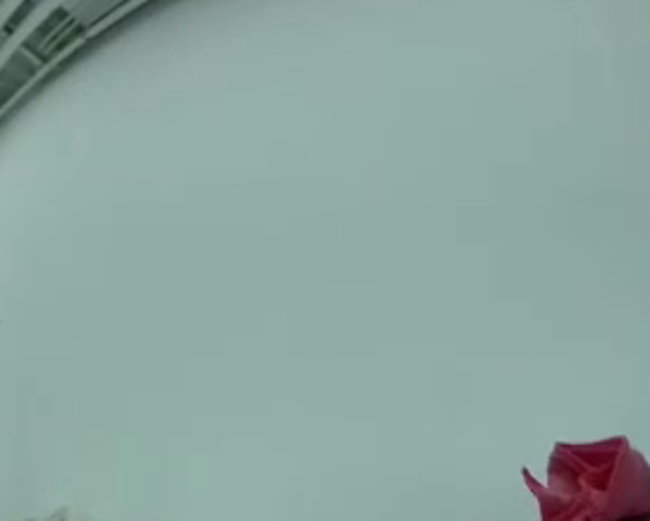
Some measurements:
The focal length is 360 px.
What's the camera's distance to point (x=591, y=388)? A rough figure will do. Approximately 31 cm.
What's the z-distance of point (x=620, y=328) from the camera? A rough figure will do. 33 cm, roughly.
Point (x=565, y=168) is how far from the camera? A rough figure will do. That's 45 cm.
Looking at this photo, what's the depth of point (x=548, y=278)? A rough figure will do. 39 cm from the camera.
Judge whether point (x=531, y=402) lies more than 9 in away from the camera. yep
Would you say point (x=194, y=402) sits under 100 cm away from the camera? yep
